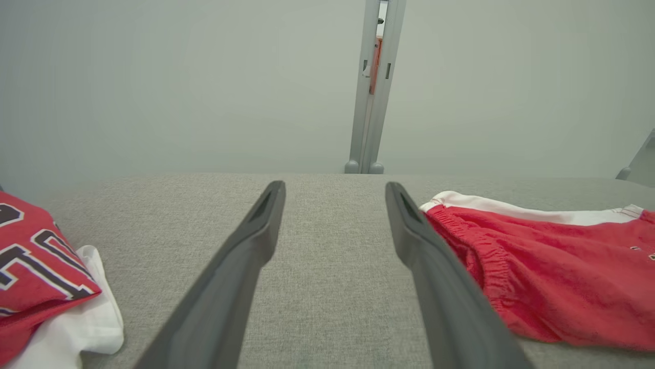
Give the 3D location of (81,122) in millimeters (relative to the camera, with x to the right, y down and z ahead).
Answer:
(-600, -130, 584)

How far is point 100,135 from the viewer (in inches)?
23.73

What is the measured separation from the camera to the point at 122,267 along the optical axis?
0.209 m

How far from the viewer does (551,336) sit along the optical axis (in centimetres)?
16.9

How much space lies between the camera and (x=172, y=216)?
27.0cm

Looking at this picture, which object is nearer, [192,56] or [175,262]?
[175,262]

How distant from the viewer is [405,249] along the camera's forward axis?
86mm

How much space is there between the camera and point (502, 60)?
0.579m

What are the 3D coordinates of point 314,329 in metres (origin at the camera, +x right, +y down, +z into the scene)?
(-0.008, 0.108, 0.174)

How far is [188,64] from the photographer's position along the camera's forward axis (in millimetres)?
548

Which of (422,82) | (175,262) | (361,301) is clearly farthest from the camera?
(422,82)

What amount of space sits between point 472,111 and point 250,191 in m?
0.600

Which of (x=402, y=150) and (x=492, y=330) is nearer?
(x=492, y=330)

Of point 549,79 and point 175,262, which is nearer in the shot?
point 175,262

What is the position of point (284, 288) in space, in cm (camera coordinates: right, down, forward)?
(-3.4, 9.1, 20.0)

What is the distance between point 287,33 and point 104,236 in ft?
1.610

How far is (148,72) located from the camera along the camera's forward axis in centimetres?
54.7

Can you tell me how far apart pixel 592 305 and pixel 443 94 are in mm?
543

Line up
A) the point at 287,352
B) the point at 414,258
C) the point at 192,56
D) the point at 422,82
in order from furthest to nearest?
1. the point at 422,82
2. the point at 192,56
3. the point at 287,352
4. the point at 414,258

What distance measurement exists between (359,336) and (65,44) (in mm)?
778

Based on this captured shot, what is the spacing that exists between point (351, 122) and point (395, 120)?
113 mm

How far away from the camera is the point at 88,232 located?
0.805ft

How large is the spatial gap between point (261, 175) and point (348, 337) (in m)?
0.254
